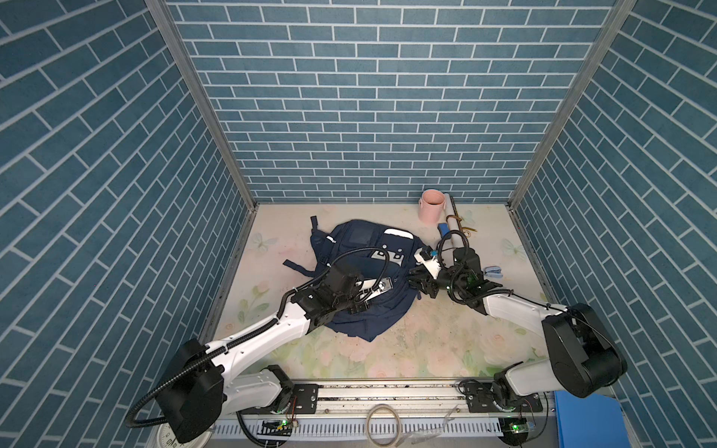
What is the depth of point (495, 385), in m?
0.68
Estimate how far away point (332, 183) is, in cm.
119.0
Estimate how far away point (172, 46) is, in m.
0.77
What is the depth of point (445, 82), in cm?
86.8
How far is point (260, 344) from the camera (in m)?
0.47
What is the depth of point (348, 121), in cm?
97.0
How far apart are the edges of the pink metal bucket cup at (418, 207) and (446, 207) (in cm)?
11.1
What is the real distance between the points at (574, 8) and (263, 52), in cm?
86.4
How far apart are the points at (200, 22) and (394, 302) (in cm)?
95.2
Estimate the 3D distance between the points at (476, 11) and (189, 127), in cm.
89.3
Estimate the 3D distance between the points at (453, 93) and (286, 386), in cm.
96.8
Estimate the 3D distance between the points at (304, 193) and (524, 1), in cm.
98.0
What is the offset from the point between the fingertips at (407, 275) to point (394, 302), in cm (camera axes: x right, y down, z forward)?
-4.4, 7.5, -3.3
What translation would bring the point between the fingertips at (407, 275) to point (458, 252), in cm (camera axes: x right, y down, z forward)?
12.0, -8.3, -12.9
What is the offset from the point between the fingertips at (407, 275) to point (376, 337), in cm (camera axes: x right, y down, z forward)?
-9.6, 19.2, -0.6
